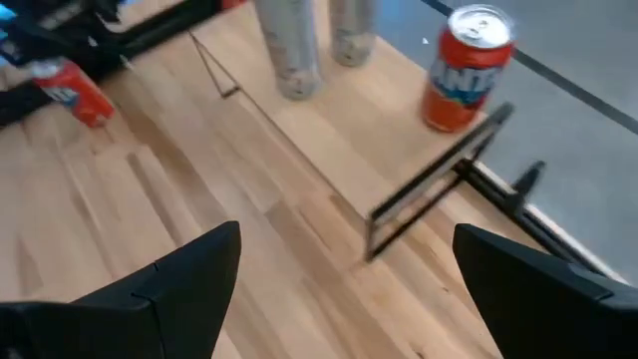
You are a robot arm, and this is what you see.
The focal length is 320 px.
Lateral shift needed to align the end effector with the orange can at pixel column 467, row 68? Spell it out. right: four inches
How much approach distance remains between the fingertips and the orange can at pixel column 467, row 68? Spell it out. eight inches
